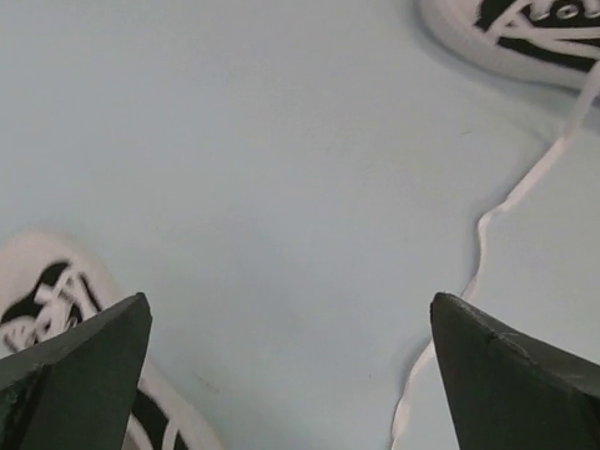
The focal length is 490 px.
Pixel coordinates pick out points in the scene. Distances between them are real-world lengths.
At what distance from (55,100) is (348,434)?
0.363m

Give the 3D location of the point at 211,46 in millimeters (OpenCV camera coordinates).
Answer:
(-72, -144, 401)

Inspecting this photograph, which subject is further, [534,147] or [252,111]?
[252,111]

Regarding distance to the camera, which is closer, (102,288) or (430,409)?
(430,409)

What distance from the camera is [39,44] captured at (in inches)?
16.83

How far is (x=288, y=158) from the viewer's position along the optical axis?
0.378 meters

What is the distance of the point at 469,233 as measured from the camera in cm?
35.0

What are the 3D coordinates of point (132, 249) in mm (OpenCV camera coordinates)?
(-134, 20, 389)

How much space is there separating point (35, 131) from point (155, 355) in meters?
0.219

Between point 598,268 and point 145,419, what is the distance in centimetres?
32.2

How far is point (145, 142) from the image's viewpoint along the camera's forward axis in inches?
15.71

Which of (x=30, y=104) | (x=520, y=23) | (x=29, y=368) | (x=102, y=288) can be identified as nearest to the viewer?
(x=29, y=368)

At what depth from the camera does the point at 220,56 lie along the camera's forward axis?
0.398 metres

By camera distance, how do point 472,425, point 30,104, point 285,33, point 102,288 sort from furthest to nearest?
point 30,104 > point 285,33 > point 102,288 > point 472,425

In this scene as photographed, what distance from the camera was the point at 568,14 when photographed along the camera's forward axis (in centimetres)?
30.5

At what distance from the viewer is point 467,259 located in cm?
34.8

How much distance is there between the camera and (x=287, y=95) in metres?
0.385

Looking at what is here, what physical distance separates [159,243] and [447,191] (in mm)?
224

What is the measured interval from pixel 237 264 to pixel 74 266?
122mm

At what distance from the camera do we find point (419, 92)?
0.369m

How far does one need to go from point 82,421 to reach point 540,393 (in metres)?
0.091

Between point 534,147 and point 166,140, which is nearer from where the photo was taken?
point 534,147

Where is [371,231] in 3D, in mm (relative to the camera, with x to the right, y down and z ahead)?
(52, 5, 361)
